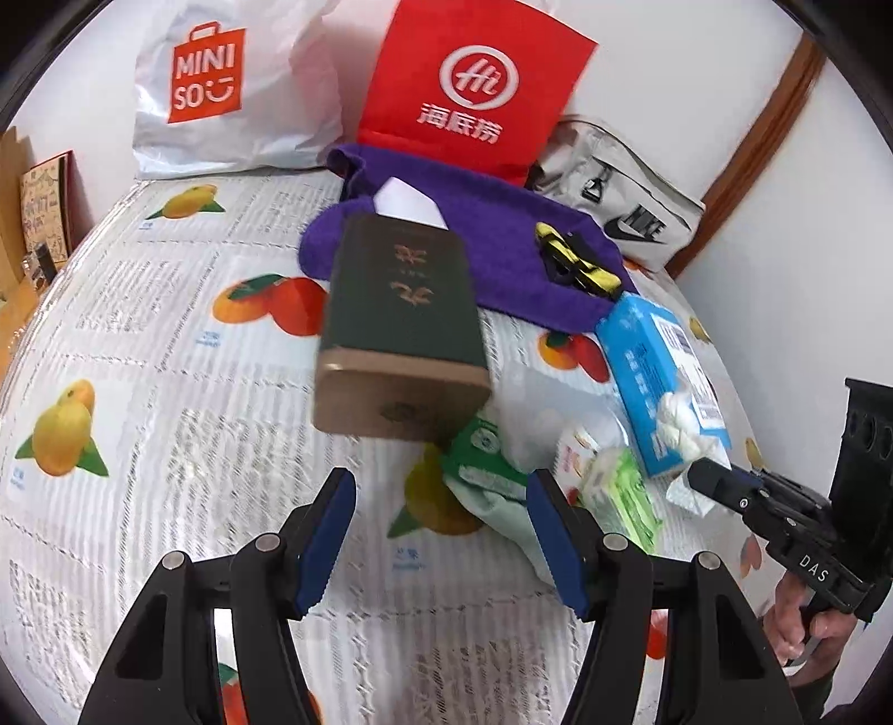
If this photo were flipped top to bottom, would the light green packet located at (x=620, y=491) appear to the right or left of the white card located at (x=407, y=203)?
right
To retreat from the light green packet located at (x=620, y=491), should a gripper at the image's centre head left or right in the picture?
left
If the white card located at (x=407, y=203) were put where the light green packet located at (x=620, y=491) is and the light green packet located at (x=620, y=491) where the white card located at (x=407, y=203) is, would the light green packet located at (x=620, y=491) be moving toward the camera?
no
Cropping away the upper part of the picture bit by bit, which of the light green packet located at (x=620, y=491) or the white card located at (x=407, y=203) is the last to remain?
the light green packet
